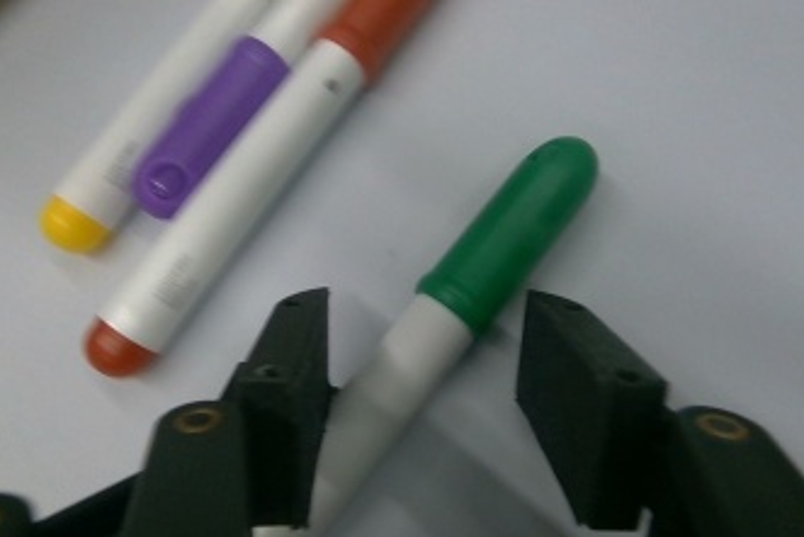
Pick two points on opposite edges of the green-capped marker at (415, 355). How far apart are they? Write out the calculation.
Real size ≈ 1.4 cm
Endpoints: (386, 333), (441, 376)
Apparent size = √((441 - 386)² + (376 - 333)²) = 70 px
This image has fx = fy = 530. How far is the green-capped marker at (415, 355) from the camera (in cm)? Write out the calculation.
Distance = focal length × real size / apparent size = 530 × 1.4 / 70 = 10.6 cm
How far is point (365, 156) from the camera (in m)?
0.130
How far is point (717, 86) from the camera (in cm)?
12.4
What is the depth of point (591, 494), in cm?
7.0
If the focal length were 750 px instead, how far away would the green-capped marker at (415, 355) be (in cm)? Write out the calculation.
Distance = focal length × real size / apparent size = 750 × 1.4 / 70 = 15.0 cm
